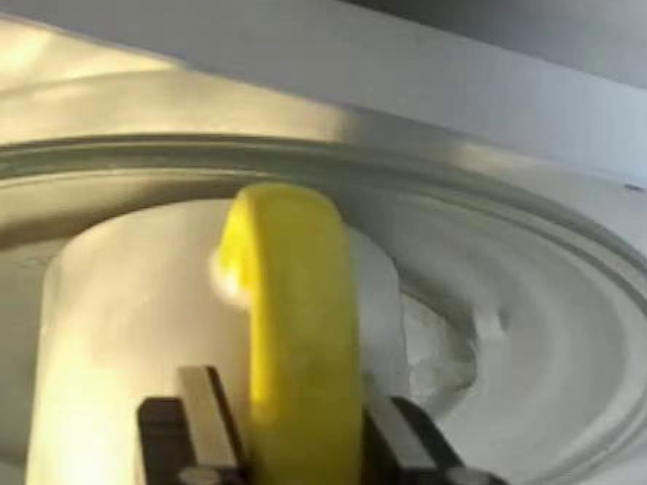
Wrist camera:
Input: Is the spot at (5, 19) farther from the camera than the spot at (73, 249)?
Output: no
Input: Looking at this photo, what's the depth of the white cylindrical mug near (107, 360)?
Output: 18.6 cm.
Input: is the spot at (571, 440) more distant from the lens than the spot at (80, 112)
Output: yes
Input: So how far away from us is the spot at (608, 402) in this picture?
Output: 29.4 cm from the camera.
Input: Is the spot at (510, 63) less than 30 cm out from the lens?
Output: yes
